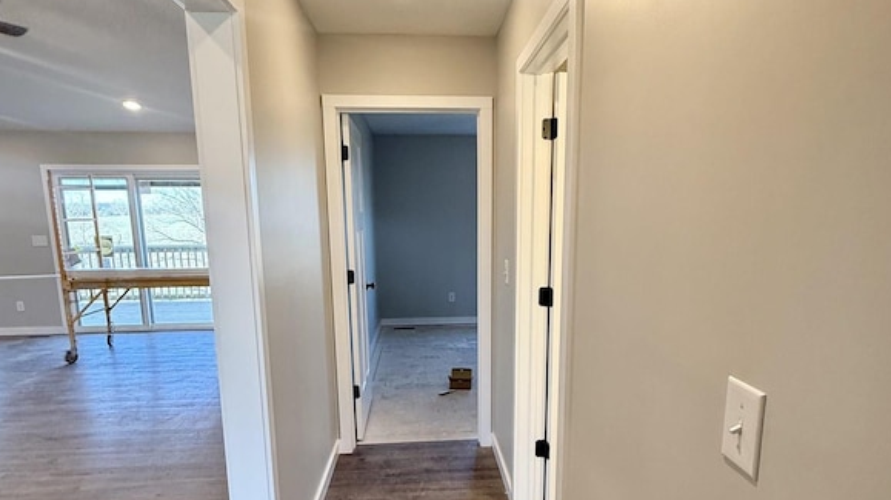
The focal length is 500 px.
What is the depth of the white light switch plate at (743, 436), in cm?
70.4
